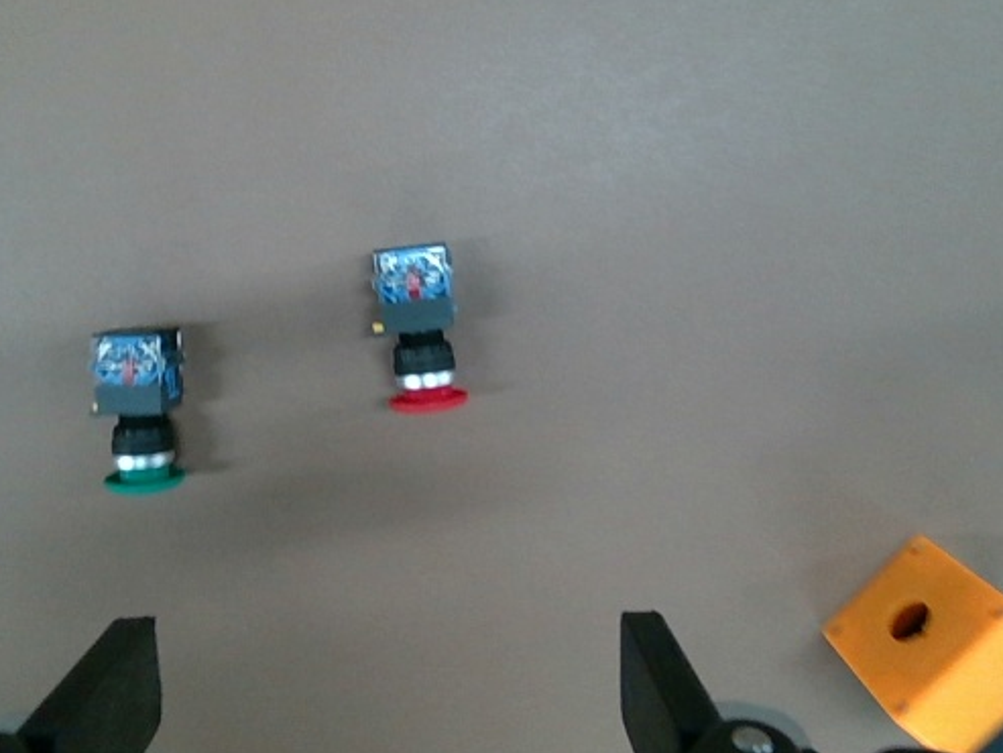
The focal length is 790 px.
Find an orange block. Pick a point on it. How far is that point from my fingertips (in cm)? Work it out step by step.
Where the fingertips would meet: pixel (390, 627), depth: about 16.4 cm
Orange block: pixel (940, 648), depth: about 34.2 cm
Ahead = object depth - fingertip depth = 34.2 - 16.4 = 17.8 cm
Right of the fingertips: about 23.0 cm
Down from the fingertips: about 7.5 cm
Total distance = sqrt(ahead^2 + right^2 + down^2) = sqrt(17.8^2 + 23.0^2 + 7.5^2) = 30.0 cm
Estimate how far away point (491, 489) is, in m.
0.40
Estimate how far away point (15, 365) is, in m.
0.40
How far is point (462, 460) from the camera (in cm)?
40.1
